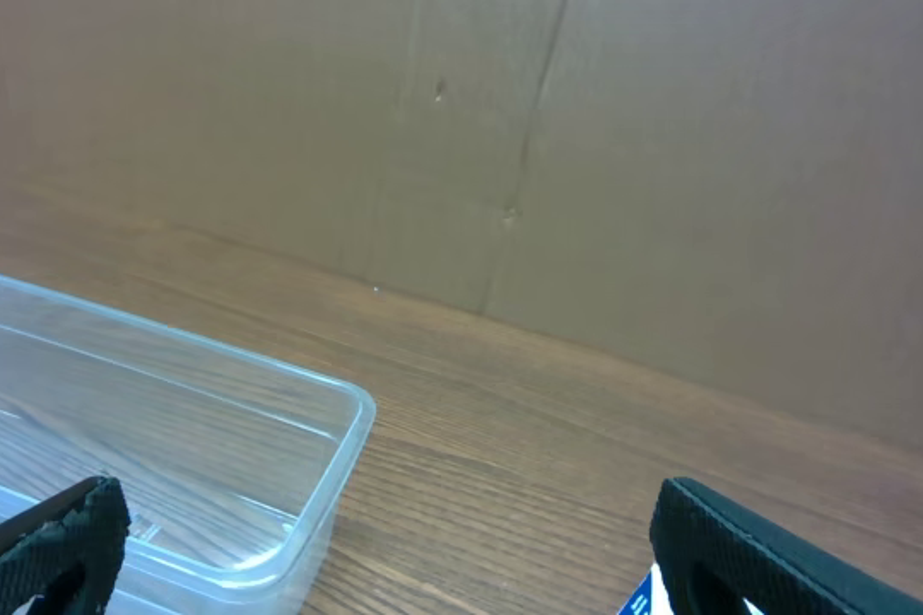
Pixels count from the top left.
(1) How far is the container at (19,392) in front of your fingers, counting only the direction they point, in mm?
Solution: 236 mm.
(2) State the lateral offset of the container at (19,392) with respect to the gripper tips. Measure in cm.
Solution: 24.3 cm left.
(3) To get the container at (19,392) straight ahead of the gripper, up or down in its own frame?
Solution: Down.
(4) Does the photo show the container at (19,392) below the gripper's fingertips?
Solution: No.
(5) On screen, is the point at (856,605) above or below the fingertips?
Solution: Below.
